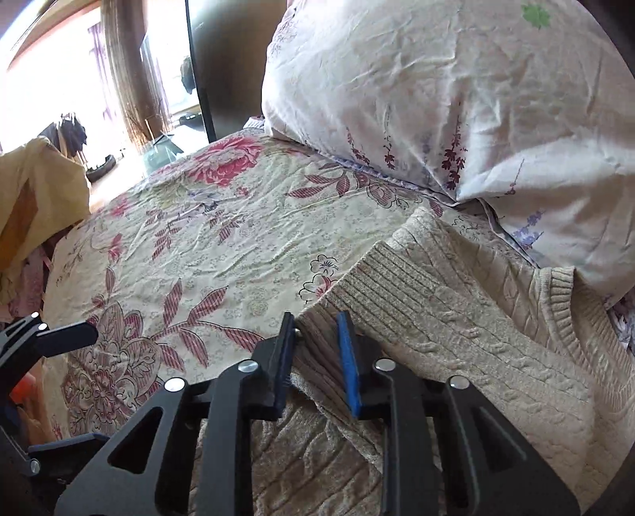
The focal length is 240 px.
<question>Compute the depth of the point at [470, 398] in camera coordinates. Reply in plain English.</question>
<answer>55 mm or so.</answer>
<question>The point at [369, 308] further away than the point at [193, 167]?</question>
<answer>No</answer>
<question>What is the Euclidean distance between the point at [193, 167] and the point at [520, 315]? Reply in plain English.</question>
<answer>Estimated: 403 mm.</answer>
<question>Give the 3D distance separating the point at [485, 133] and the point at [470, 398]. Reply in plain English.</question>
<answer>Best guess: 168 mm.</answer>
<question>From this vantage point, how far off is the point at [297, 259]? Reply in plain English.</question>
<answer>Looks like 181 mm.</answer>
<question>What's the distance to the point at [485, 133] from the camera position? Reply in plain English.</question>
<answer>It's 128 mm away.</answer>
